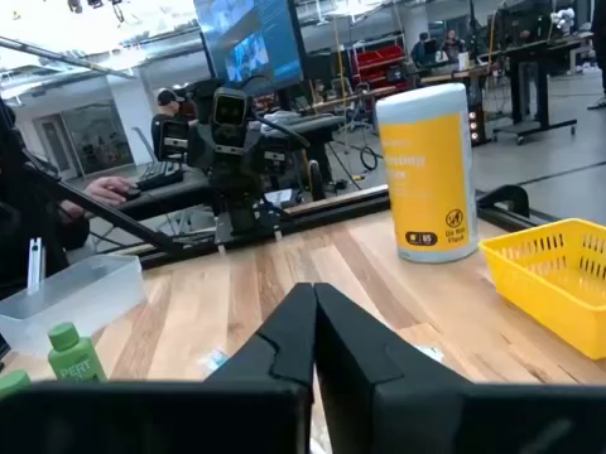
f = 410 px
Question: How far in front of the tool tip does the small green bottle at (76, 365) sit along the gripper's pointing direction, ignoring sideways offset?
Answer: 204 millimeters more.

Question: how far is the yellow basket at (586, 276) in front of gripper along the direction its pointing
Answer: 272 millimeters along the approach axis.

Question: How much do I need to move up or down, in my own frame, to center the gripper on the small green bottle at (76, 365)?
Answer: I'd say 188 millimeters down.

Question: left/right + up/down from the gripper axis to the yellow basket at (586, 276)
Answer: Shift 305 millimeters right and 134 millimeters down.

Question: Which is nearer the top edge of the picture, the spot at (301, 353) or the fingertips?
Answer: The fingertips are nearer the top of the picture than the spot at (301, 353).

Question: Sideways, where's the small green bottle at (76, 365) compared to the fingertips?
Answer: From here, 189 millimeters left.

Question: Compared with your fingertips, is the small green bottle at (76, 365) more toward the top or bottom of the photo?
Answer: The small green bottle at (76, 365) is closer to the bottom edge than the fingertips.

